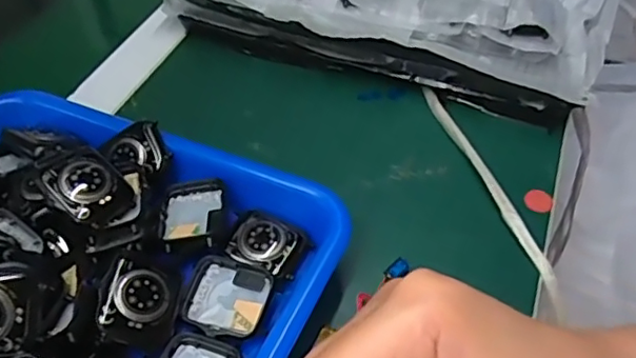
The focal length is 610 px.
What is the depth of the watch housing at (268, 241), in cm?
31.8
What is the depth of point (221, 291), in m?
0.29
